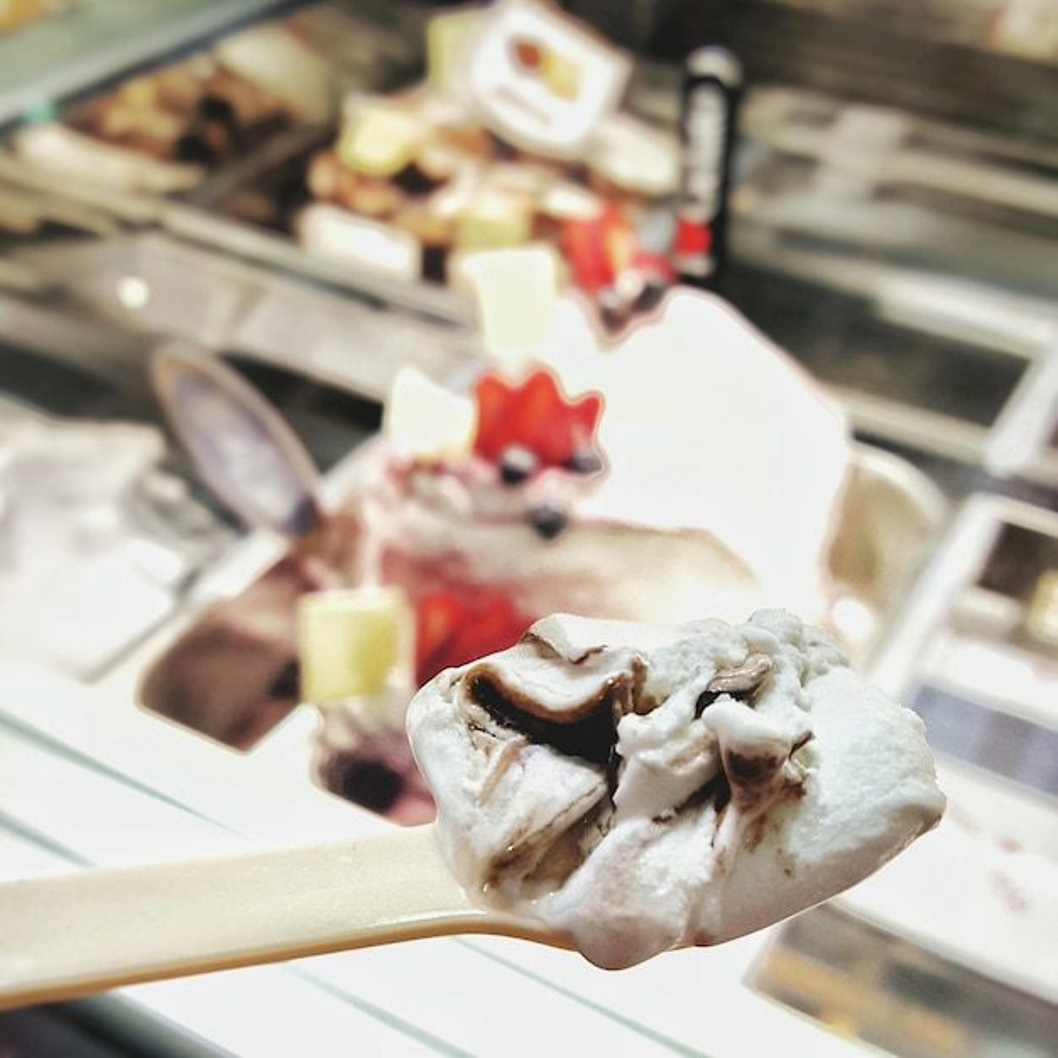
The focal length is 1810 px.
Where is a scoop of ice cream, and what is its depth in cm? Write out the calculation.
Position in the image: (668, 778)
Edge pixels: (430, 778), (932, 778)
Apparent span = 932 - 430 = 502 px
True span ~ 3.9 cm
Distance from the camera = focal length * true span / apparent span = 1810 * 3.9 / 502 = 14.1 cm
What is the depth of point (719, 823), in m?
0.139
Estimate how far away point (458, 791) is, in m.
0.142
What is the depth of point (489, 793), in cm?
14.0
